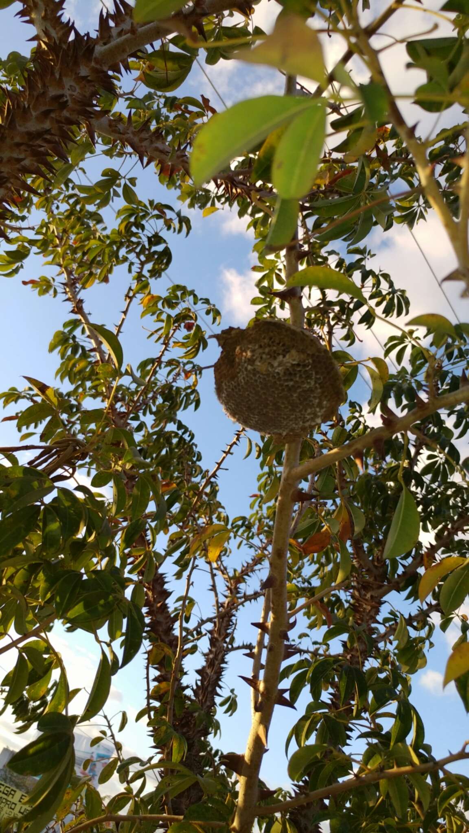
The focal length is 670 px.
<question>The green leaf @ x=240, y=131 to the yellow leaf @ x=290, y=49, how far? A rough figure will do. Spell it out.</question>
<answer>Eight centimetres</answer>
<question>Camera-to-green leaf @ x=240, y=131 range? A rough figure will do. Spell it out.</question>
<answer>Forty-eight centimetres</answer>
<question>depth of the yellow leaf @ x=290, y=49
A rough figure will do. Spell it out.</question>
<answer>Forty-nine centimetres</answer>
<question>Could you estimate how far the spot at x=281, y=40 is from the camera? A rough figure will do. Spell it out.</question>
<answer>Forty-nine centimetres</answer>
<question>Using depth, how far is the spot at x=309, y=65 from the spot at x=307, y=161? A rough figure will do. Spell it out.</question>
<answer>Seven centimetres</answer>
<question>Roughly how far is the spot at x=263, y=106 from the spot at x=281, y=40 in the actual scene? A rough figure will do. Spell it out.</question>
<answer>Five centimetres</answer>
